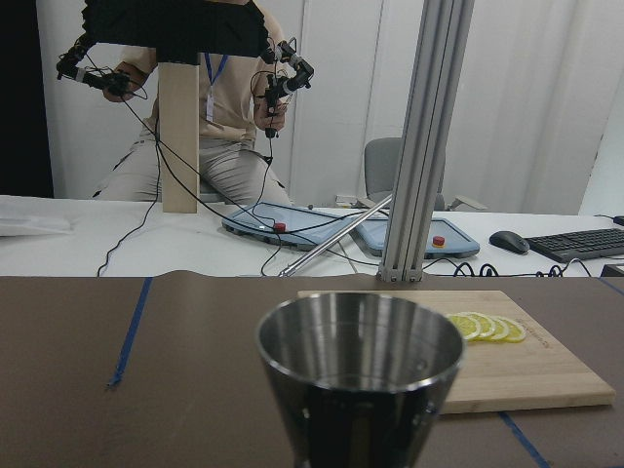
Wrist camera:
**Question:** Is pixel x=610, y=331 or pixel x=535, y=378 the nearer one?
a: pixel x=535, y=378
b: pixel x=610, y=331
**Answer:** a

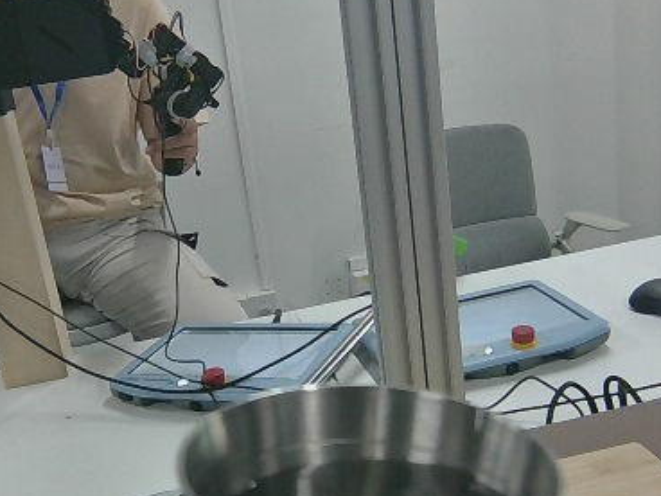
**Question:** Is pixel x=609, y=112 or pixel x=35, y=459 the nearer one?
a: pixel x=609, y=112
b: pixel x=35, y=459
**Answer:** b

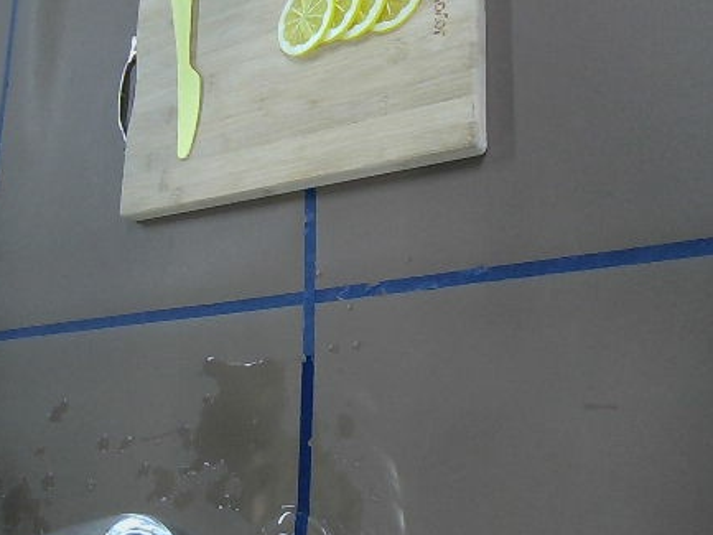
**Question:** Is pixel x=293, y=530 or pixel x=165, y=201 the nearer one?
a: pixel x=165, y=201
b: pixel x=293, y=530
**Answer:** b

